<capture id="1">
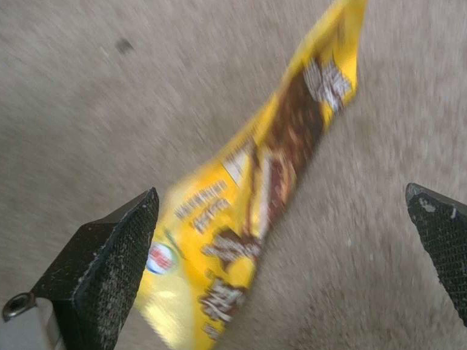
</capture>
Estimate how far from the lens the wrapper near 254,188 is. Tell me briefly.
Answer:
Looks like 18.4cm.
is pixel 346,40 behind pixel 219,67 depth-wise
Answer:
Nope.
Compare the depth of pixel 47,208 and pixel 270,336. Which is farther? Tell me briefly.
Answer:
Farther: pixel 47,208
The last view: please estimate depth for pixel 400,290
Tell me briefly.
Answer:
Roughly 17.2cm.
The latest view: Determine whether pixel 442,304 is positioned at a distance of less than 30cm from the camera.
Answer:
Yep.
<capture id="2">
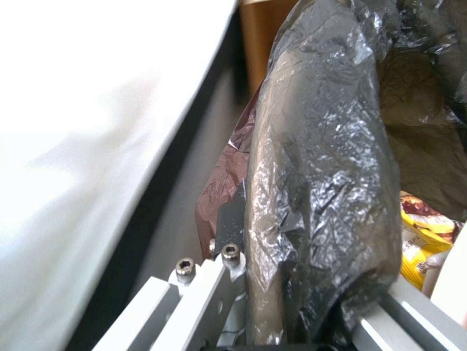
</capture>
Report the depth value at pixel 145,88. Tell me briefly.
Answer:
The depth is 20.2cm.
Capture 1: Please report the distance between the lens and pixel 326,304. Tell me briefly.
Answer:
17.6cm.
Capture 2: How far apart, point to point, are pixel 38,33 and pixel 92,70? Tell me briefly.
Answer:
Roughly 3.2cm.
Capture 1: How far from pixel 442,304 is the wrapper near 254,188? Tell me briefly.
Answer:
I get 12.5cm.
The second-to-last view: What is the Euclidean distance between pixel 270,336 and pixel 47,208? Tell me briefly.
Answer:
Best guess: 17.6cm.
